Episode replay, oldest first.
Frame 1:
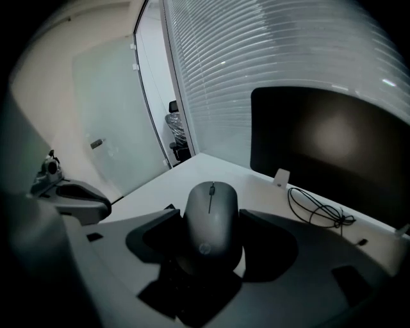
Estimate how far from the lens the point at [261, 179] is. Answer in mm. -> 284 mm
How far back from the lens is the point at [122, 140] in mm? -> 1003 mm
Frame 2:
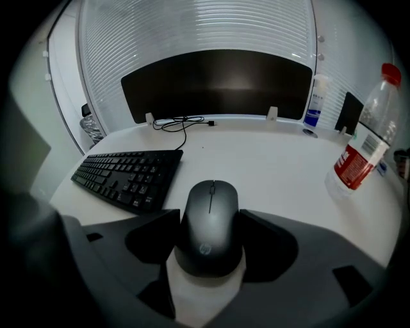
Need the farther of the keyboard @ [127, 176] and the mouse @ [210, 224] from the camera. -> the keyboard
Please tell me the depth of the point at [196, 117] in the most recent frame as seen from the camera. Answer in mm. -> 377 mm
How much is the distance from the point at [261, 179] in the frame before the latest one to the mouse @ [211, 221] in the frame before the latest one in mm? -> 265 mm
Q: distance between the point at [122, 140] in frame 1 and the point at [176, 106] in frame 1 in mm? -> 908 mm
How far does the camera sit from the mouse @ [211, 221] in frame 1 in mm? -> 82 mm
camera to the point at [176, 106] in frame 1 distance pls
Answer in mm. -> 1319 mm
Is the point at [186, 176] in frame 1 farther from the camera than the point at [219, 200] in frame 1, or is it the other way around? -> the point at [186, 176] in frame 1
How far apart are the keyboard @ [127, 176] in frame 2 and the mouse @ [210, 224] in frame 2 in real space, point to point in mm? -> 163 mm
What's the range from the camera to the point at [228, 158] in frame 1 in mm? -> 413 mm
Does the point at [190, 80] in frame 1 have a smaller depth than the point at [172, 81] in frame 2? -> no
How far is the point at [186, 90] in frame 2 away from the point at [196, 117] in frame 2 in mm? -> 112 mm
